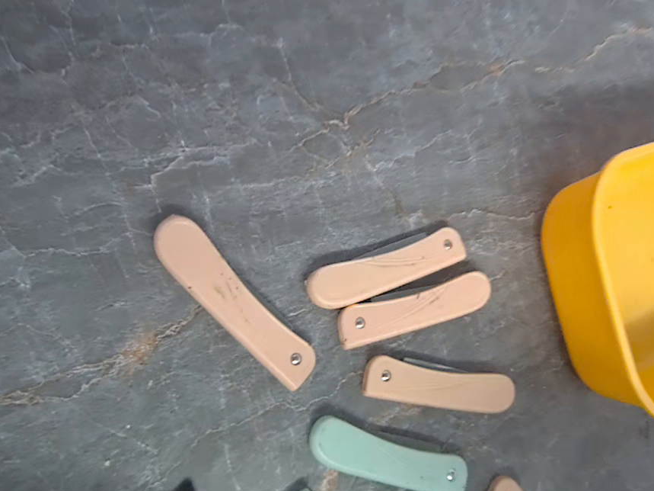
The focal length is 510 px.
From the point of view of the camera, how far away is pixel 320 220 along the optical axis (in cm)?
29.4

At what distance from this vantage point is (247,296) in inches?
10.54

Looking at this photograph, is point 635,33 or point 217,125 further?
point 635,33

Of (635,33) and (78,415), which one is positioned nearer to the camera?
(78,415)

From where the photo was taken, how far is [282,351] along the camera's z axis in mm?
271

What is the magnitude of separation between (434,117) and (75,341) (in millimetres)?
224

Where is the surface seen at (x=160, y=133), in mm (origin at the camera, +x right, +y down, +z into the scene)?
(-79, -52, 275)

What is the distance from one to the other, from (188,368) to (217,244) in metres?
0.058

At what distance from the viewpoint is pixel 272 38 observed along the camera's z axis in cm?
29.7

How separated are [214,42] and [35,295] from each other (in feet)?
0.464

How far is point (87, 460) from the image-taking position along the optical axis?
0.252 m

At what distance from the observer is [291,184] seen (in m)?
0.292

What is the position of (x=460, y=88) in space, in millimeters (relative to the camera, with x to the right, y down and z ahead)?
(92, -99, 333)

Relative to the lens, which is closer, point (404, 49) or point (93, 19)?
point (93, 19)

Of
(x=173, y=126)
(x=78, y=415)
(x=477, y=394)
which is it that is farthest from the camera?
(x=477, y=394)

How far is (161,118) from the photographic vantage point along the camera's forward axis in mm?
276

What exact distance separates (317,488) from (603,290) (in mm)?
187

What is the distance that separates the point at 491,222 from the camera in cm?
32.9

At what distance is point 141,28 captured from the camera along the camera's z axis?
0.278m

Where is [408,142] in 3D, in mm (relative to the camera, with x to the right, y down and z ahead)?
(53, -61, 316)

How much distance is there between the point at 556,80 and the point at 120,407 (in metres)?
0.339

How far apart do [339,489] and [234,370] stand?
3.26 inches

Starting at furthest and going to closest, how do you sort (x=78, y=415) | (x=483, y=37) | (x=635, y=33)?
1. (x=635, y=33)
2. (x=483, y=37)
3. (x=78, y=415)
